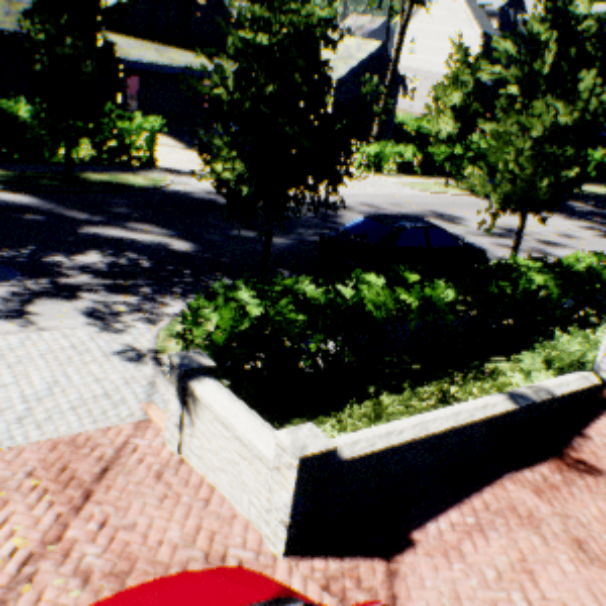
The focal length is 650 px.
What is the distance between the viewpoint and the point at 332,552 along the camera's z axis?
6.42 metres

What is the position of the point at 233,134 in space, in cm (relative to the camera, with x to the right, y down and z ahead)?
(-118, -292, 1165)

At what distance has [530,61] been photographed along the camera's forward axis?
15.9 m

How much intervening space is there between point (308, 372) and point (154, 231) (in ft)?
29.2

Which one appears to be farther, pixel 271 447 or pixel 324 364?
pixel 324 364

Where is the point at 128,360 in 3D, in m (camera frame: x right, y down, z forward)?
(-2.84, 0.99, 10.84)

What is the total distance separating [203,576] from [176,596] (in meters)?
0.33

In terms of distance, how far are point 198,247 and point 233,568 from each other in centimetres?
1286

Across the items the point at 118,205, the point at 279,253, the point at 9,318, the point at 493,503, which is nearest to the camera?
the point at 493,503

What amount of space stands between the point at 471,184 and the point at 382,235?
369cm

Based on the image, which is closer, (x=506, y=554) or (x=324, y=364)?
(x=506, y=554)

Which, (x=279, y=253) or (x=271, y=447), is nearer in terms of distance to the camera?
(x=271, y=447)

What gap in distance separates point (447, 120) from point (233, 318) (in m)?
22.4

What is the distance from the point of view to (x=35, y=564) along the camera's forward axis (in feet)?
20.3

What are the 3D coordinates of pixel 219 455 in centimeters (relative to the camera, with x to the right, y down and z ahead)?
(-95, 179, 747)

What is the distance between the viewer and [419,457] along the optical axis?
710 centimetres

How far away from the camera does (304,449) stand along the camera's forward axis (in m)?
5.98

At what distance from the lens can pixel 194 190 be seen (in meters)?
22.5

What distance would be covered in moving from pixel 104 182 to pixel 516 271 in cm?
1387

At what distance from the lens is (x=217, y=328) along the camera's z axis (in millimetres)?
9529

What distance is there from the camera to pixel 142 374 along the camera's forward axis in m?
10.5

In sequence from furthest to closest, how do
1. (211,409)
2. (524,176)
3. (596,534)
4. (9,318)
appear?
1. (524,176)
2. (9,318)
3. (211,409)
4. (596,534)

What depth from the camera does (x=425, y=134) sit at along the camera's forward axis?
44.0 metres
